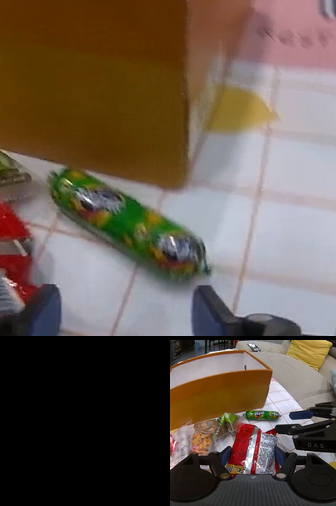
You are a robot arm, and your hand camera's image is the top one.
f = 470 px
What's the end-to-end length of the green sausage near [130, 225] (centimeters)? Format: JSON
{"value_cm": 8.8}
Could a parallel gripper set to 5cm close around the green sausage near [130, 225]? Format: JSON
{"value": true}
Estimate the distance from the camera to the open orange box near [23, 63]. Report lengths in centimeters. Format: JSON
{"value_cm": 20.8}
